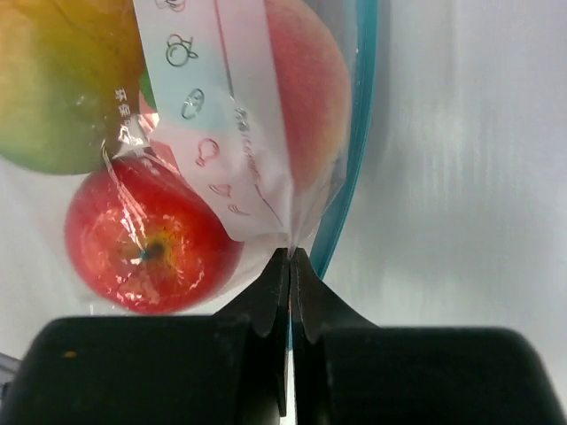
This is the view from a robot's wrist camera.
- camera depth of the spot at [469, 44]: 134 mm.
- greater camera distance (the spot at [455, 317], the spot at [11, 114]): The spot at [455, 317].
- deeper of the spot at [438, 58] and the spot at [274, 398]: The spot at [438, 58].
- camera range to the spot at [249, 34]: 105 mm.
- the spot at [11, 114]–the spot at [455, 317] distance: 214 mm.
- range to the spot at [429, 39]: 140 mm.
